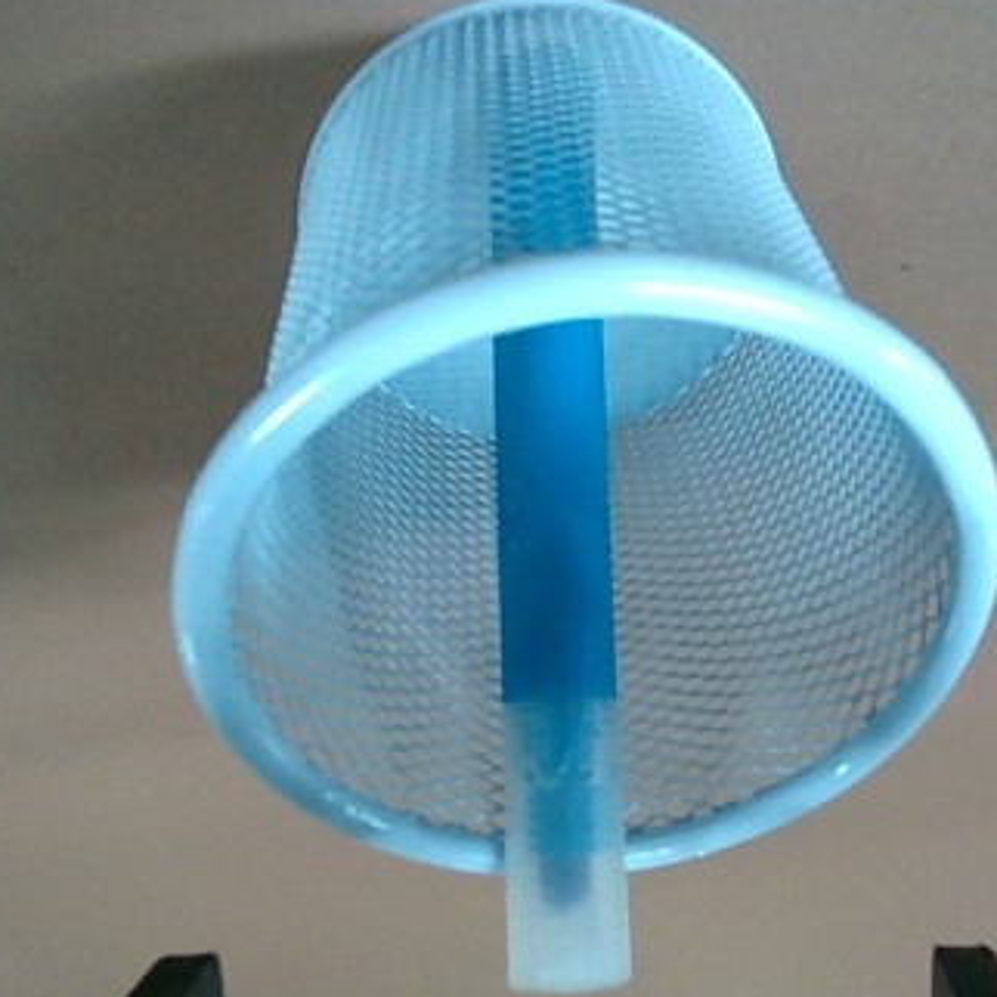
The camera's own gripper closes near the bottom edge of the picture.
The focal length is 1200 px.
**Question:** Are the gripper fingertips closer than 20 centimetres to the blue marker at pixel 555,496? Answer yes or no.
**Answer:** yes

